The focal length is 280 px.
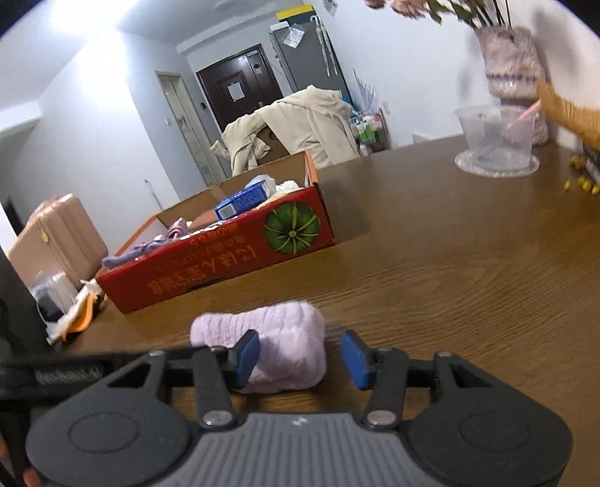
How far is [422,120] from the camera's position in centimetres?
105.2

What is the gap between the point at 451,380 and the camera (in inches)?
2.64

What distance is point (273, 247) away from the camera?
292 millimetres

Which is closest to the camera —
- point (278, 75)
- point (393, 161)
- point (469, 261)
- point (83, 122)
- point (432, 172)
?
point (469, 261)

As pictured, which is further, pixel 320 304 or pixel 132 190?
pixel 132 190

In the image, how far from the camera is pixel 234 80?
3.64m

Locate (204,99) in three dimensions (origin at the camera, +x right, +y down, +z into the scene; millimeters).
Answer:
(-1589, -2833, 3768)

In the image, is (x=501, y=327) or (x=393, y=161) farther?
(x=393, y=161)

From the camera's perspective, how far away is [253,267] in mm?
306

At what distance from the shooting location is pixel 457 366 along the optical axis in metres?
0.08

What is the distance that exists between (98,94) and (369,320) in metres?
3.27

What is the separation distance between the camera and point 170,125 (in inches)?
105.60

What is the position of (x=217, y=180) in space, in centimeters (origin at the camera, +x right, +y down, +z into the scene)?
(-120.1, -130.4, 373.9)

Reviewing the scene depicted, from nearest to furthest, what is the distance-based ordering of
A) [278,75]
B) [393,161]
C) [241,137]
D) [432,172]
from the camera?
[432,172] < [393,161] < [241,137] < [278,75]

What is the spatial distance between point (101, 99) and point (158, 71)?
3.151 feet

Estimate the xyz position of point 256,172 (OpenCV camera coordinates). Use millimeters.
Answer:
(-78, -171, 463)

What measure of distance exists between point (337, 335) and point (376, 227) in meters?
0.15

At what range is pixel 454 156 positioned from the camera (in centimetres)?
39.4

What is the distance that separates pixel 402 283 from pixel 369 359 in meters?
0.13

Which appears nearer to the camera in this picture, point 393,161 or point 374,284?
point 374,284

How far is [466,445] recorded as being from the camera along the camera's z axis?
0.04 metres

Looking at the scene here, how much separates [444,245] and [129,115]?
9.798 feet

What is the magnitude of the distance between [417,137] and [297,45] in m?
1.94
